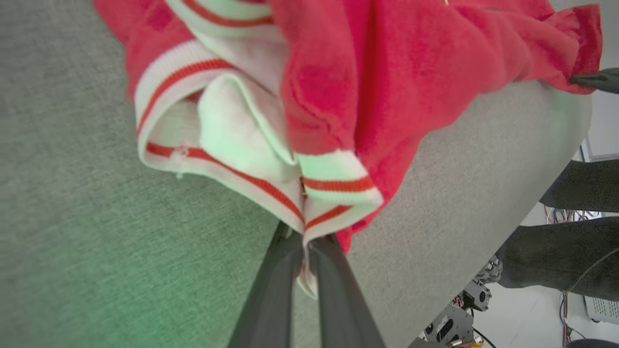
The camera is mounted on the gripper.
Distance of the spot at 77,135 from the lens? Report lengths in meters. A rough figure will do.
0.10 m.
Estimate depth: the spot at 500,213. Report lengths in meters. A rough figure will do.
0.22 m.
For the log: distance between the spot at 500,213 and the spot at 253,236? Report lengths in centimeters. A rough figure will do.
22 cm.
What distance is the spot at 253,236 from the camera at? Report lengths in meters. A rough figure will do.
0.12 m.
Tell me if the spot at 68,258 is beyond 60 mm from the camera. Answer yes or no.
Yes.
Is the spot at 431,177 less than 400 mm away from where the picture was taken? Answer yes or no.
Yes.
